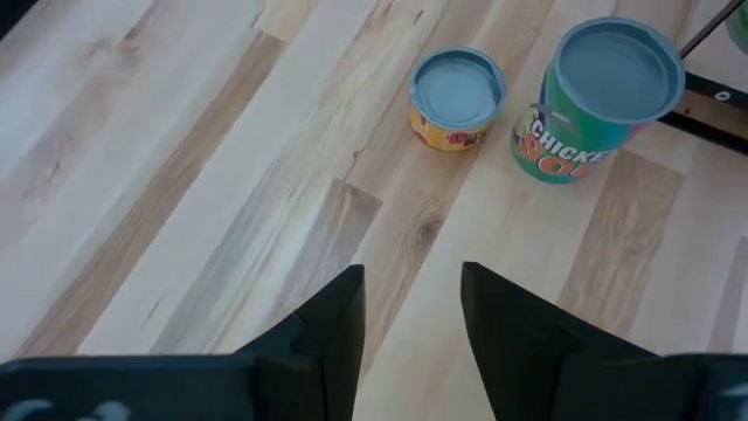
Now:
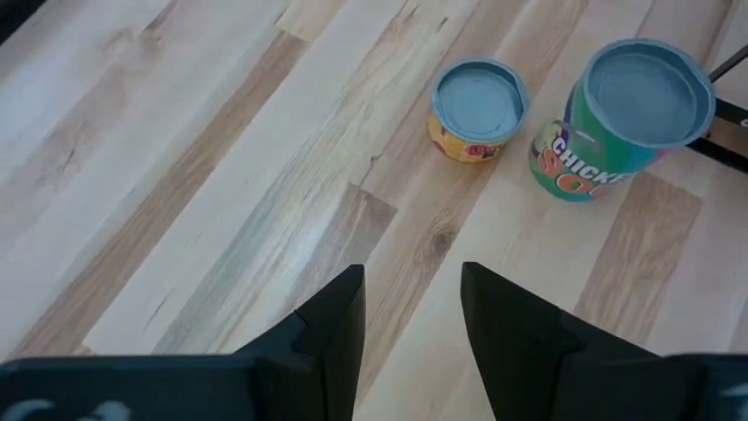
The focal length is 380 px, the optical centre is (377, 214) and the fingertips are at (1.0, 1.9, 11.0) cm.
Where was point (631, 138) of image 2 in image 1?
[605, 116]
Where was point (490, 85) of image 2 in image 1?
[467, 74]
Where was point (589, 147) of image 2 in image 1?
[565, 128]
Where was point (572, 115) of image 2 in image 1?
[546, 96]
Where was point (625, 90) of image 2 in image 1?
[597, 69]
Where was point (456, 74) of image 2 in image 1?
[433, 64]
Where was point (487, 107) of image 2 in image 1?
[466, 94]
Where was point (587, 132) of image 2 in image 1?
[562, 113]
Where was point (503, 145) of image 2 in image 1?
[483, 132]
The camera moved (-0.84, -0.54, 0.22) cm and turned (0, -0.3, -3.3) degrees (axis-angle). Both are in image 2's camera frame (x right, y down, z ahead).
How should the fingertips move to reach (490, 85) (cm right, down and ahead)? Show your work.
Match in image 1: (467, 74)
Lens distortion: small
Corrected for the turn = (467, 74) rotated by (0, 0.3, 3.3) degrees = (477, 79)
Shift in x = 477 - 490 = -13 px
Pixels from centre = 477 - 377 = 100 px
Depth = (focal length * move right - pixels from centre * move ahead) / shift = (380 * (-0.84) - 100 * 0.22) / (-13) = (-319.2 - 22) / (-13) = -341.2 / (-13) = 26.2 cm
Right of the camera = (x - centre x) * depth / focal length = (490 - 377) * 26.2 / 380 = 7.8 cm
Down from the camera = (y - centre y) * depth / focal length = (85 - 214) * 26.2 / 380 = -8.9 cm
Offset = (right, down, depth) - fingertips = (7.8, -8.9, 26.2) - (1.0, 1.9, 11.0) = (6.8, -10.8, 15.2) cm
Is that point where the fingertips would close? no
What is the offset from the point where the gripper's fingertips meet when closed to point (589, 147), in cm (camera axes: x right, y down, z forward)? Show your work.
Match in image 1: (565, 128)
Lens distortion: small
Corrected for the turn = (565, 128) rotated by (0, 0.3, 3.3) degrees = (572, 139)
Shift in x = 572 - 589 = -17 px
Pixels from centre = 572 - 377 = 195 px
Depth = (focal length * move right - pixels from centre * move ahead) / shift = (380 * (-0.84) - 195 * 0.22) / (-17) = (-319.2 - 42.9) / (-17) = -362.1 / (-17) = 21.3 cm
Right of the camera = (x - centre x) * depth / focal length = (589 - 377) * 21.3 / 380 = 11.9 cm
Down from the camera = (y - centre y) * depth / focal length = (147 - 214) * 21.3 / 380 = -3.8 cm
Offset = (right, down, depth) - fingertips = (11.9, -3.8, 21.3) - (1.0, 1.9, 11.0) = (10.9, -5.7, 10.3) cm
Is that point where the fingertips would close? no
